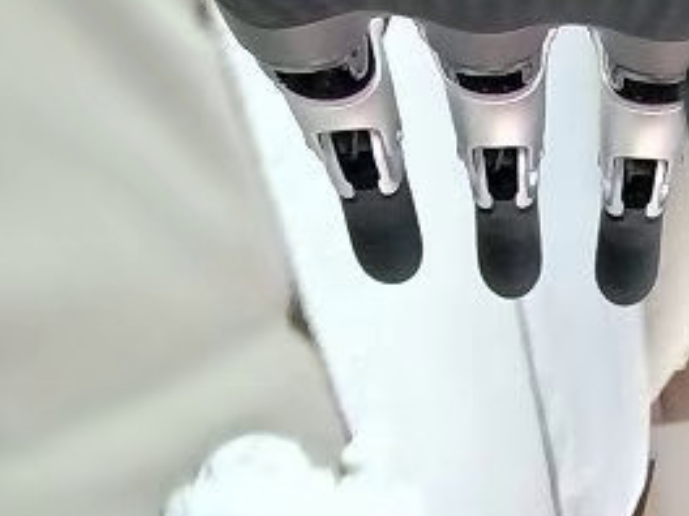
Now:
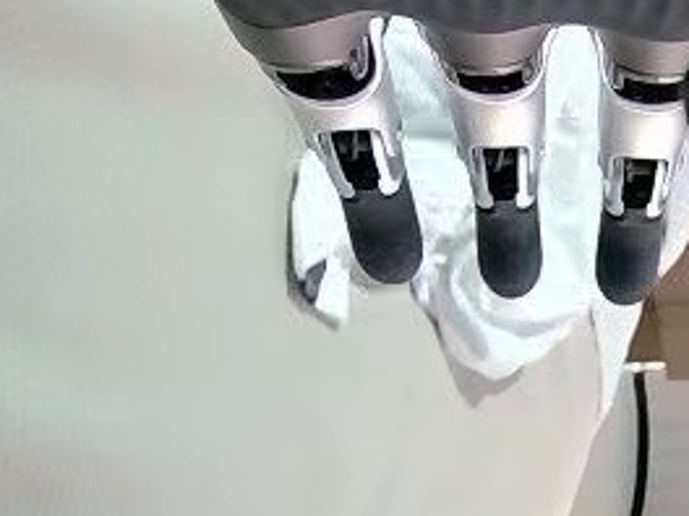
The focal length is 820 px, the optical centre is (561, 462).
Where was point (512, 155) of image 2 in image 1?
on the gripper
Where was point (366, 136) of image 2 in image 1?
on the gripper
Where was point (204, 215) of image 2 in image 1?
out of view
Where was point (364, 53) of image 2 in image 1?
on the gripper
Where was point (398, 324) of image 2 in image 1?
out of view
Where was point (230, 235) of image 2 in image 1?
out of view
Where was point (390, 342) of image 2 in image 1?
out of view
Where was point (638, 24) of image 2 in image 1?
on the gripper
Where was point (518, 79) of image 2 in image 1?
on the gripper
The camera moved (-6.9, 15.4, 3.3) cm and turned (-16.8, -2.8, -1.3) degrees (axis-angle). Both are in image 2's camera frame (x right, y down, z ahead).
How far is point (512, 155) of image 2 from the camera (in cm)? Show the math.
In image 1: it moves with the camera, so can't triangulate
Estimated depth ≈ 14.9 cm
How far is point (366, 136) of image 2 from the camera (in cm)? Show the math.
In image 1: it moves with the camera, so can't triangulate
Estimated depth ≈ 13.8 cm
